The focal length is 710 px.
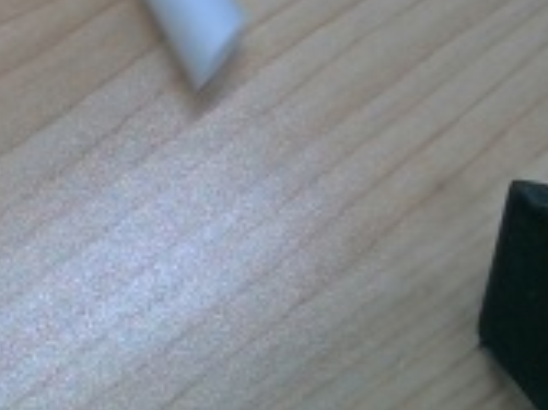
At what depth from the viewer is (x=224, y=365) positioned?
100 mm

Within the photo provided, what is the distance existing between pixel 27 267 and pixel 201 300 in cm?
2.6

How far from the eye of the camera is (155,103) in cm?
11.6

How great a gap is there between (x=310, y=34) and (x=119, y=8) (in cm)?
3.3

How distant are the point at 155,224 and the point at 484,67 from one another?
64mm

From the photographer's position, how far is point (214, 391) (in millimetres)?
98

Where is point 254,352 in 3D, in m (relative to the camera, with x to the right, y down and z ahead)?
(-0.003, 0.021, 0.102)

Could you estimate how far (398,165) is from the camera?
0.119 m

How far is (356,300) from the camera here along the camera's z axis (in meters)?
0.108

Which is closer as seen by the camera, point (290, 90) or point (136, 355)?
point (136, 355)

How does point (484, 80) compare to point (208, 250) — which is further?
point (484, 80)

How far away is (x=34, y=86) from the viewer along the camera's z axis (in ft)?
0.369

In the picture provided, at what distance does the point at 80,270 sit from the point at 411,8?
0.248 feet

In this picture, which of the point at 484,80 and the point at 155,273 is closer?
the point at 155,273

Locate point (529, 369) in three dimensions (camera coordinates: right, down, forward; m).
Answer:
(0.029, 0.019, 0.090)

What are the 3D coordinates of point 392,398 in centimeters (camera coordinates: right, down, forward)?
(1.6, 2.7, 10.3)

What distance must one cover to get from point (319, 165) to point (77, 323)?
46mm

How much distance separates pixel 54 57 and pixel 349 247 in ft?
0.187

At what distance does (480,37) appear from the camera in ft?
0.439

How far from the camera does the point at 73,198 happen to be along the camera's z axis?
0.106 meters

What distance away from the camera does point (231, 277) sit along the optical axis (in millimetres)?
106
